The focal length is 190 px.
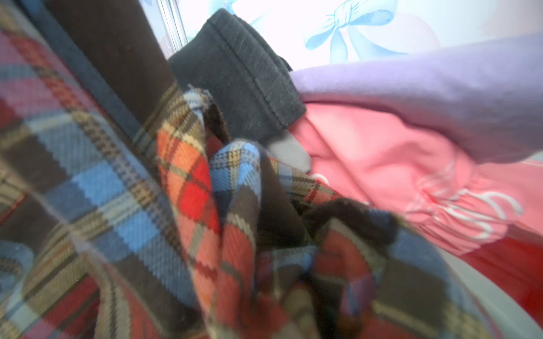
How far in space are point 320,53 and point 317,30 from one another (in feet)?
0.111

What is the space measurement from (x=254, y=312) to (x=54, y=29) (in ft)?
0.283

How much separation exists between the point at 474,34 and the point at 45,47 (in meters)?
0.389

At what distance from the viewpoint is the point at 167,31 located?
0.490 metres

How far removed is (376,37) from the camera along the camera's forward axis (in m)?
0.286

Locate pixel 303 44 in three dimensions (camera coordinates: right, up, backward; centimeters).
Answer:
(8.4, 21.5, -34.8)

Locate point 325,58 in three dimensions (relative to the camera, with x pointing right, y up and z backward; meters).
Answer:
(0.120, 0.184, -0.335)

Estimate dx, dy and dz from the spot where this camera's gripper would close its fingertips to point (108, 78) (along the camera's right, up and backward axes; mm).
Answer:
(-42, 75, 40)

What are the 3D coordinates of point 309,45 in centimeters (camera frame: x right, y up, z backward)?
(9.3, 21.1, -34.3)

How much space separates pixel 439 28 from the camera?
247 mm

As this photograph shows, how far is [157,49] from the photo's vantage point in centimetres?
6.0

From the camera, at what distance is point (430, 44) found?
25.7cm

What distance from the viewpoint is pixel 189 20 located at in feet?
1.554

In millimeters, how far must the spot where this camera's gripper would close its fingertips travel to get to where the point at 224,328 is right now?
52

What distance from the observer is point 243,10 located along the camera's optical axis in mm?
388

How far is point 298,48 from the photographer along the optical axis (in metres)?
0.355

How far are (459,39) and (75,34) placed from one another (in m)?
0.379

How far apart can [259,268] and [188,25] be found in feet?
1.926

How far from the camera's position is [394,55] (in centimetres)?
28.2

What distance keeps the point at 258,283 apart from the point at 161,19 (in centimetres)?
62.3
